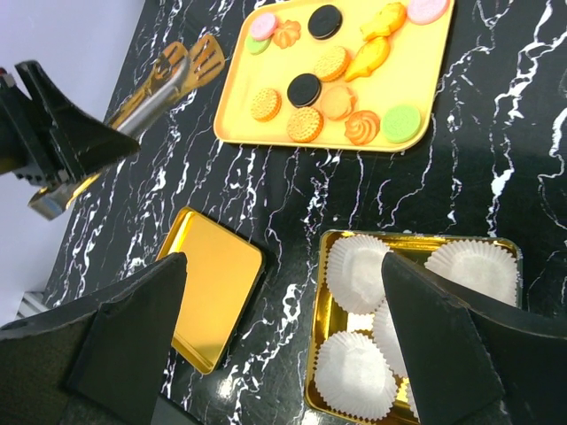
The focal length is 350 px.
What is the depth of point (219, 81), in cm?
55.7
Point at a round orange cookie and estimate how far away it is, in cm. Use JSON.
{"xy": [331, 65], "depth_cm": 43.1}
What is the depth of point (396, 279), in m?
0.130
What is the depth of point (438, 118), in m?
0.368
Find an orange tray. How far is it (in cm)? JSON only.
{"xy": [406, 79], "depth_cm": 39.3}
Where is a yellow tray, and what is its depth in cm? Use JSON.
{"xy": [331, 319], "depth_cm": 36.2}
